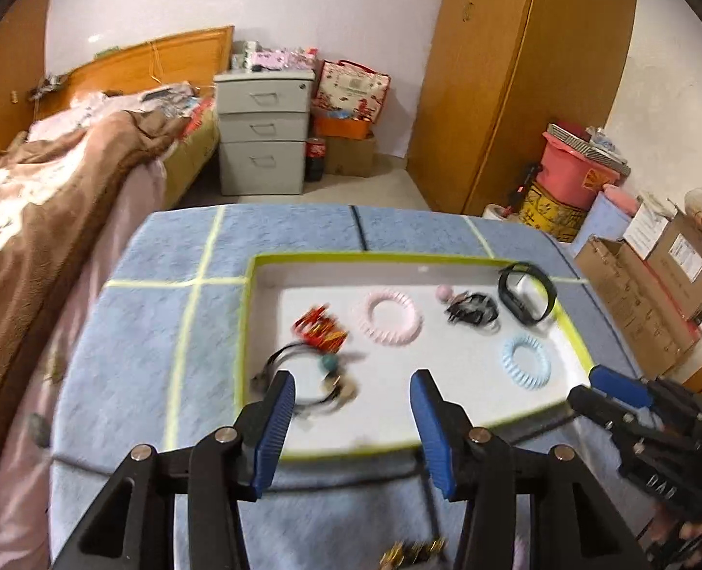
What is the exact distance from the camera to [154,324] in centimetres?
20.0

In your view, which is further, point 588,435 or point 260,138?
point 260,138

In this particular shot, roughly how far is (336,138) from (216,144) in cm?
60.0

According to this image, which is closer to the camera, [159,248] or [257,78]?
[159,248]

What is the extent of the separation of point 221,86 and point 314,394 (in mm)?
1213

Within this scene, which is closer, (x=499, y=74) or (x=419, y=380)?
(x=419, y=380)

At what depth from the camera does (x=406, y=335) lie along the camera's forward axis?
0.743ft

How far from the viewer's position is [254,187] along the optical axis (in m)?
1.279

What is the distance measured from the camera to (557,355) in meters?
0.234

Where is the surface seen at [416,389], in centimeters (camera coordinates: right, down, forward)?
(2.5, 4.0, 10.8)

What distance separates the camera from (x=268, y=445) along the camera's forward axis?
0.075 metres

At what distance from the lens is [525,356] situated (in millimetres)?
230

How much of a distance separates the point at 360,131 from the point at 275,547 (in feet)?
5.183

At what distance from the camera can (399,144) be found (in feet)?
5.475

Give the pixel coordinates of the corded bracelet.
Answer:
[302, 384]

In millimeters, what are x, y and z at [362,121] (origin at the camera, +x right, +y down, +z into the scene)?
(56, -831, 1350)

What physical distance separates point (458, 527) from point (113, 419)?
235 millimetres

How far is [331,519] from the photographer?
129mm
